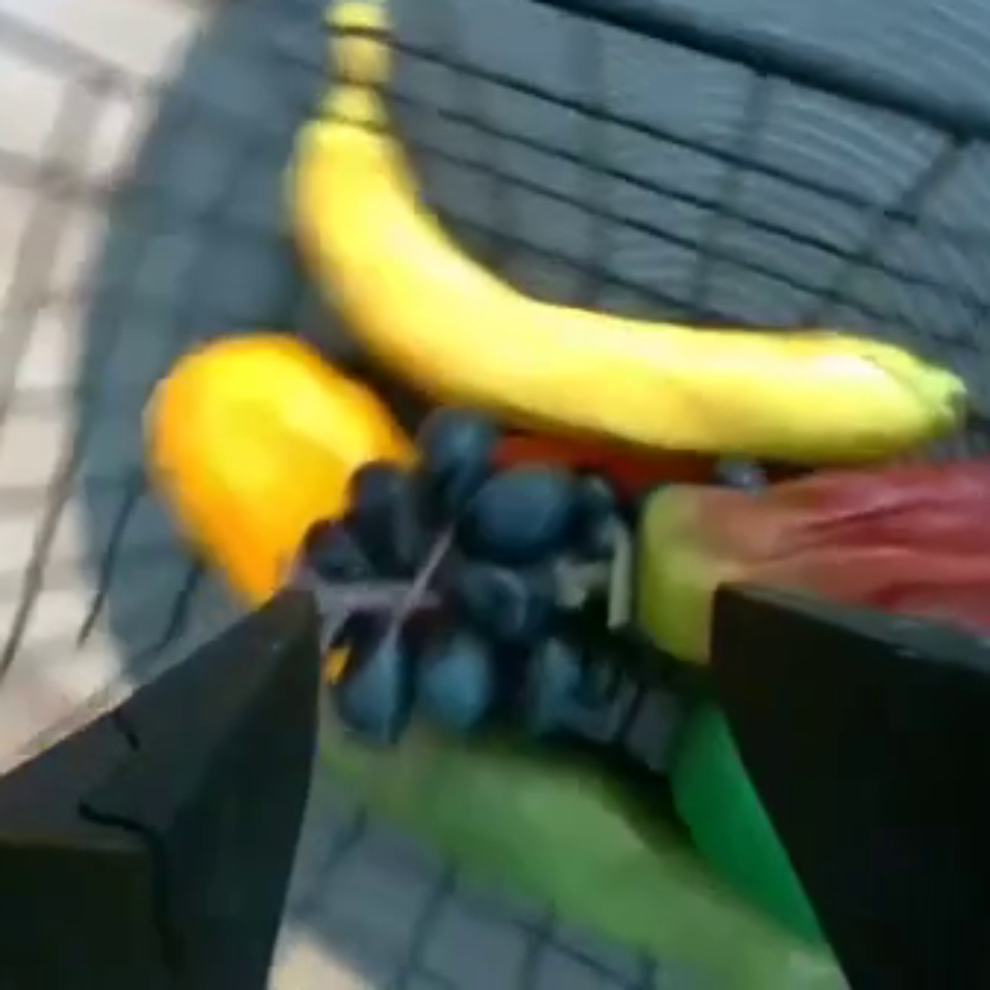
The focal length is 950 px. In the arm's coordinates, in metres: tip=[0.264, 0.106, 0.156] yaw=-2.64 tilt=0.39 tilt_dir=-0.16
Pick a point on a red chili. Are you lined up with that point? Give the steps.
Red chili: at (985, 536)
Spot straight below the gripper: (636, 482)
Gap right in the picture ≈ 0.069 m
Gap up in the picture ≈ -0.005 m
Picture right, in the arm's axes = (cos(yaw), sin(yaw)) = (cos(-2.64), sin(-2.64)) = (-0.877, -0.481)
Picture up, in the arm's axes = (-sin(yaw), cos(yaw)) = (0.481, -0.877)
Move = gap right × picture right + gap up × picture up = 0.069 × (-0.877, -0.481) + (-0.005) × (0.481, -0.877) = (-0.063, -0.029) m
Target = tip + move = (0.264, 0.106) + (-0.063, -0.029) = (0.201, 0.077) m
Length of the move = √((-0.063)² + (-0.029)²) = 0.069 m
Lined up (within 0.02 m)? 0.069 ≥ 0.02, so no
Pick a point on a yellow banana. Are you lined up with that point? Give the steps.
Yellow banana: at (606, 351)
Spot straight below the gripper: (636, 482)
Gap right in the picture ≈ -0.007 m
Gap up in the picture ≈ 0.030 m
Picture right, in the arm's axes = (cos(yaw), sin(yaw)) = (cos(-2.64), sin(-2.64)) = (-0.877, -0.481)
Picture up, in the arm's axes = (-sin(yaw), cos(yaw)) = (0.481, -0.877)
Move = gap right × picture right + gap up × picture up = -0.007 × (-0.877, -0.481) + 0.030 × (0.481, -0.877) = (0.021, -0.023) m
Target = tip + move = (0.264, 0.106) + (0.021, -0.023) = (0.285, 0.083) m
Length of the move = √(0.021² + (-0.023)²) = 0.031 m
Lined up (within 0.02 m)? 0.031 ≥ 0.02, so no
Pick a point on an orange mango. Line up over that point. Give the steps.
Orange mango: at (245, 436)
Spot straight below the gripper: (636, 482)
Gap right in the picture ≈ -0.084 m
Gap up in the picture ≈ 0.011 m
Picture right, in the arm's axes = (cos(yaw), sin(yaw)) = (cos(-2.64), sin(-2.64)) = (-0.877, -0.481)
Picture up, in the arm's axes = (-sin(yaw), cos(yaw)) = (0.481, -0.877)
Move = gap right × picture right + gap up × picture up = -0.084 × (-0.877, -0.481) + 0.011 × (0.481, -0.877) = (0.079, 0.031) m
Target = tip + move = (0.264, 0.106) + (0.079, 0.031) = (0.343, 0.137) m
Length of the move = √(0.079² + 0.031²) = 0.085 m
Already lined up (within 0.02 m)? 0.085 ≥ 0.02, so no
